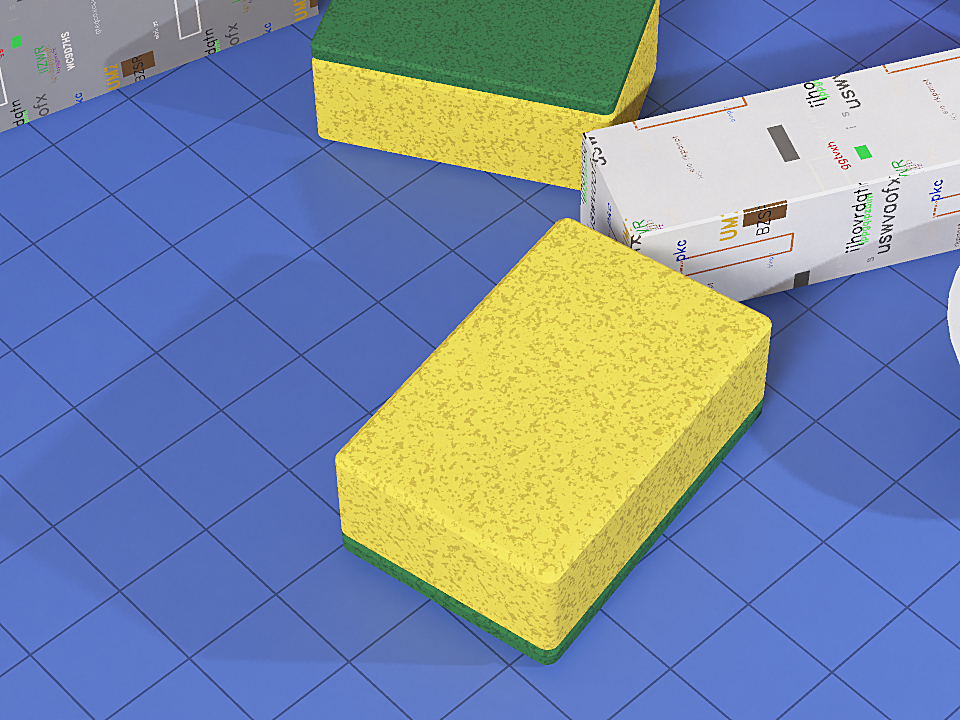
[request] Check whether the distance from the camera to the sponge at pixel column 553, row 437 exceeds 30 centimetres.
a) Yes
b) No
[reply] a
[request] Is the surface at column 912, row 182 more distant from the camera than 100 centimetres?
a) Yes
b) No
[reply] b
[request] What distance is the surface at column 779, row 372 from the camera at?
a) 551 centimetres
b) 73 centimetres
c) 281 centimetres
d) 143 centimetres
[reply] b
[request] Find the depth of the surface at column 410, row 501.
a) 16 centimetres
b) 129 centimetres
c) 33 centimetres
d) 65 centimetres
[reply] d
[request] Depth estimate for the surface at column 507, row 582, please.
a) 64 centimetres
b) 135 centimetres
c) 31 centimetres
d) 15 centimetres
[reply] a
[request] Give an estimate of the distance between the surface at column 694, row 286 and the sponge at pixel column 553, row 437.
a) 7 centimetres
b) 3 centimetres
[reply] a
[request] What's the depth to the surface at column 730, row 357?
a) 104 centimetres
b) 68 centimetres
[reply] b
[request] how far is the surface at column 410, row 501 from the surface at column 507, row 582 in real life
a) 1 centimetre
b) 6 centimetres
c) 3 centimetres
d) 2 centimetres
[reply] c
